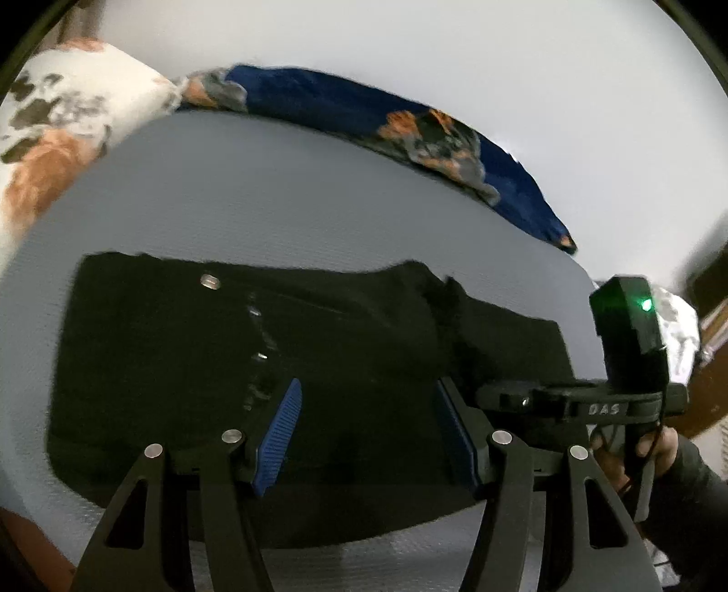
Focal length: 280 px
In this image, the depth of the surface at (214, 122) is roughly 34.3 centimeters.
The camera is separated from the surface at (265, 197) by 28.4 centimeters.
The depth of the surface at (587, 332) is 44.9 centimeters.
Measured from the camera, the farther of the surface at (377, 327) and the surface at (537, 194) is the surface at (537, 194).
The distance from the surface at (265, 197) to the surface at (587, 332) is 62.6 centimeters.
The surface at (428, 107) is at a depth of 42.5 centimeters.
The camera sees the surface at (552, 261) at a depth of 55.0 centimeters.
